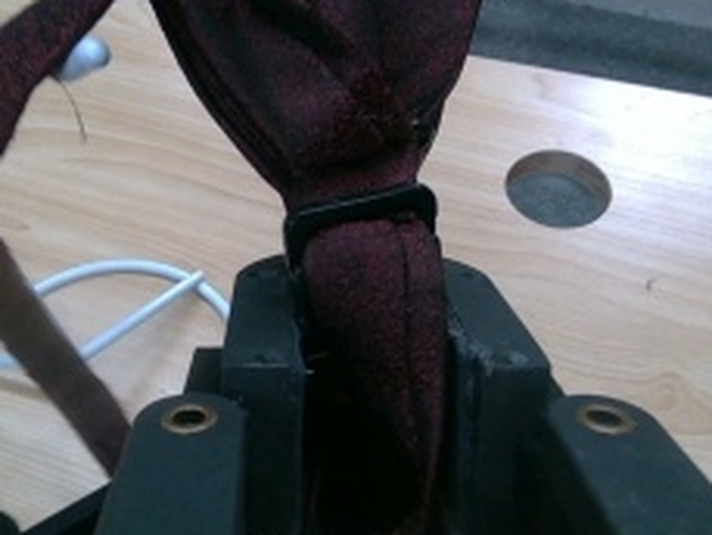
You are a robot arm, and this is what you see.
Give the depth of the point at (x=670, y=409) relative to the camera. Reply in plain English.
It's roughly 272 mm from the lens.
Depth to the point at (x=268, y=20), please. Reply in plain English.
Its depth is about 81 mm.
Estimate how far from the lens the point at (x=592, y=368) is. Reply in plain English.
Approximately 283 mm.
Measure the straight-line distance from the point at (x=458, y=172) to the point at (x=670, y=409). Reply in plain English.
Close to 143 mm.
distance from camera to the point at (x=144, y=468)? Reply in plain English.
62 mm or so.
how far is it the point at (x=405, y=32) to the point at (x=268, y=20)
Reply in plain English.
roughly 18 mm
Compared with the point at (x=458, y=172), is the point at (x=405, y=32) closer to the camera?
Yes
